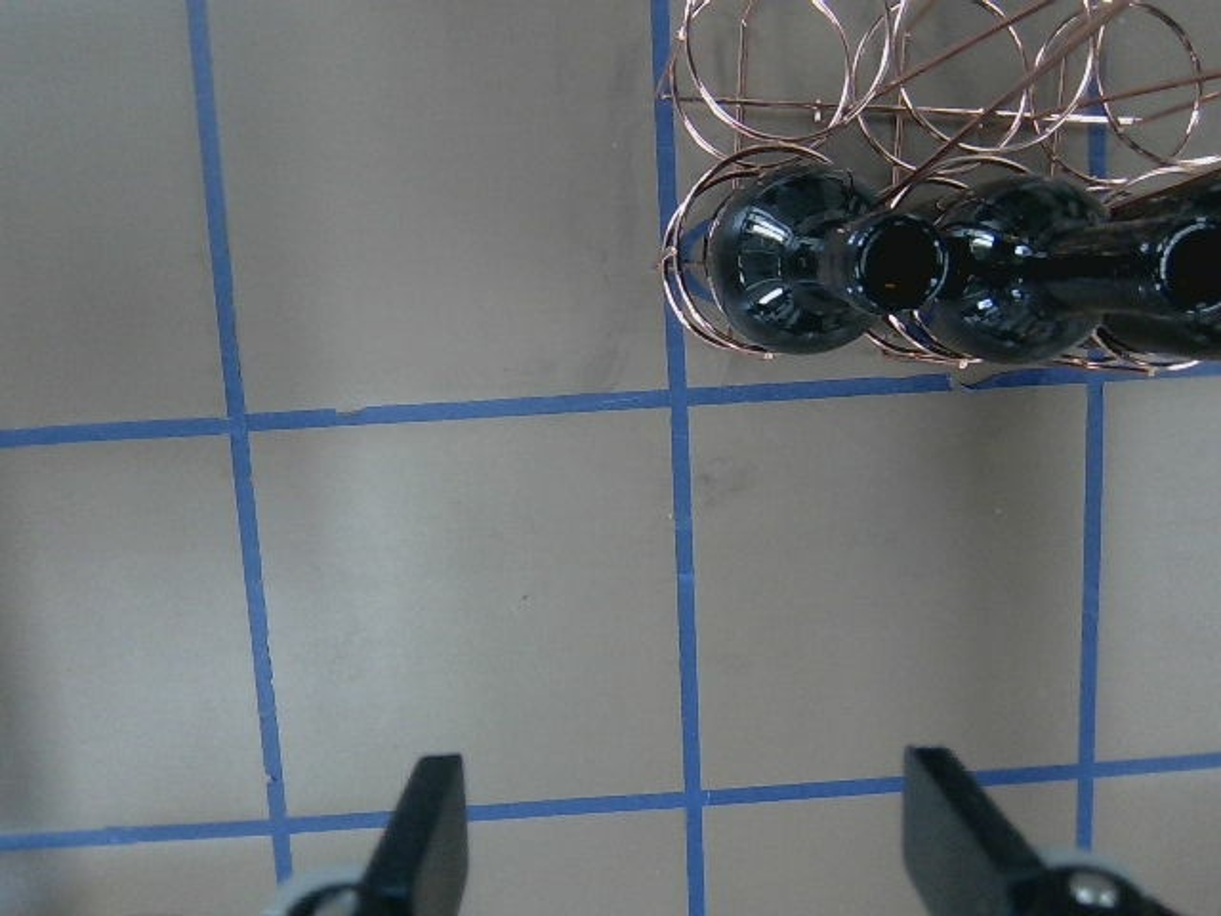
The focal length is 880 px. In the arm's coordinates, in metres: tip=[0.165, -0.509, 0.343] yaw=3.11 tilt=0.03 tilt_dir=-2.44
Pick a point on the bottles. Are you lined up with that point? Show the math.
Bottles: at (792, 268)
Where the gripper would land: (625, 517)
Offset right in the image ≈ 0.055 m
Offset up in the image ≈ 0.114 m
Image right, in the arm's axes = (cos(yaw), sin(yaw)) = (cos(3.11), sin(3.11)) = (-1.000, 0.032)
Image up, in the arm's axes = (-sin(yaw), cos(yaw)) = (-0.032, -1.000)
Move = offset right · image right + offset up · image up = 0.055 · (-1.000, 0.032) + 0.114 · (-0.032, -1.000) = (-0.059, -0.112) m
New position = tip + move = (0.165, -0.509) + (-0.059, -0.112) = (0.106, -0.621) m
Distance to move = √((-0.059)² + (-0.112)²) = 0.127 m
Lined up (within 0.02 m)? 0.127 ≥ 0.02, so no
